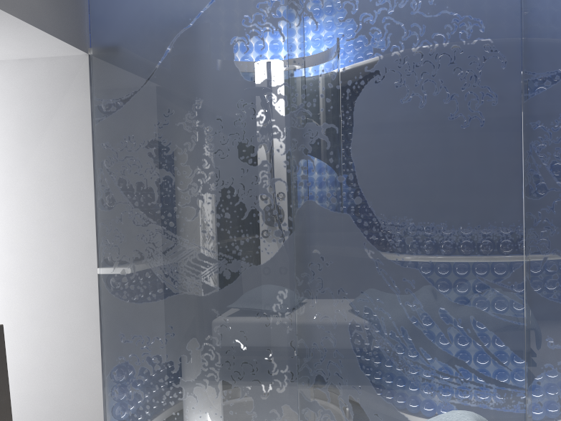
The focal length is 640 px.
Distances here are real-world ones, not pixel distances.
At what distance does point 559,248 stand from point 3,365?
2321 millimetres

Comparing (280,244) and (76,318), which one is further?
(76,318)

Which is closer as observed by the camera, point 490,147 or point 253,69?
point 490,147

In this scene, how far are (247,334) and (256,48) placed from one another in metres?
1.41

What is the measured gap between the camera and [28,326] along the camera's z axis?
3396 mm

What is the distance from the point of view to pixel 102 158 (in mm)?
3280

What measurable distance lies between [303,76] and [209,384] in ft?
5.22

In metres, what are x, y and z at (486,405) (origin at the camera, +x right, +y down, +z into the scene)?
(0.96, 0.91, 2.92)

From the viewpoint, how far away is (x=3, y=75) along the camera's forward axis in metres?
3.40

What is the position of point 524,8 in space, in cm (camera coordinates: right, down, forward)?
(109, -91, 284)

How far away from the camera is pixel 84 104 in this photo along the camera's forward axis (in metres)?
3.32

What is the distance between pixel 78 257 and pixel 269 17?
1561 millimetres

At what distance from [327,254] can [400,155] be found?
582mm

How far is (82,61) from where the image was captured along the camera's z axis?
3315mm

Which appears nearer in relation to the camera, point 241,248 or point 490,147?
point 490,147

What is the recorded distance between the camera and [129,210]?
10.7 feet

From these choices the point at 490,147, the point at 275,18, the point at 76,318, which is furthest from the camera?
the point at 76,318

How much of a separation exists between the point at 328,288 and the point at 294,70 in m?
1.06

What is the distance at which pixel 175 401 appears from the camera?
3228mm

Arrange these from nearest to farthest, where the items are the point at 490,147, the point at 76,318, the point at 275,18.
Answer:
the point at 490,147 → the point at 275,18 → the point at 76,318

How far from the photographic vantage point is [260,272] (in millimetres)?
3135

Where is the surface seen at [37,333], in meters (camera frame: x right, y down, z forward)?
(-1.29, 0.65, 3.39)

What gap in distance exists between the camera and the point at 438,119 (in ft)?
9.66
